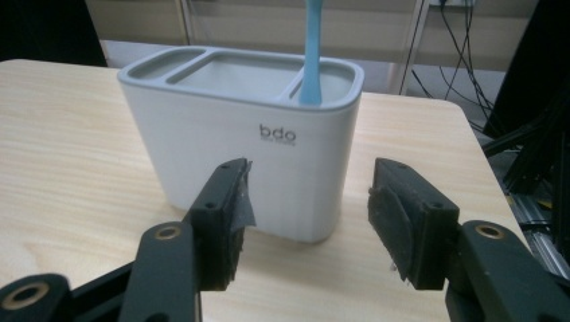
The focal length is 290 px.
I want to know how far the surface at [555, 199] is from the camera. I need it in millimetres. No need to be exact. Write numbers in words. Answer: Nine hundred sixty-one millimetres.
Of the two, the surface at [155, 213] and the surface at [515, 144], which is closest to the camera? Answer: The surface at [155, 213].
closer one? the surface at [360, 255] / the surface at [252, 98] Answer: The surface at [252, 98].
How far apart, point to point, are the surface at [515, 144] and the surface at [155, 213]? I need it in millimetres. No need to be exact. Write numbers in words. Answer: One thousand two hundred seventy-eight millimetres.
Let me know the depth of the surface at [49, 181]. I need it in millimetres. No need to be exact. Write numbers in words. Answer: Two hundred seventy-two millimetres.
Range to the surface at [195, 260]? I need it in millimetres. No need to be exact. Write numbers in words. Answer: Sixty-three millimetres.
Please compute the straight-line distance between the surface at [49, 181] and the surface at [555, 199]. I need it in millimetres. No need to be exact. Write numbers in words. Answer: One thousand three hundred twenty-two millimetres.
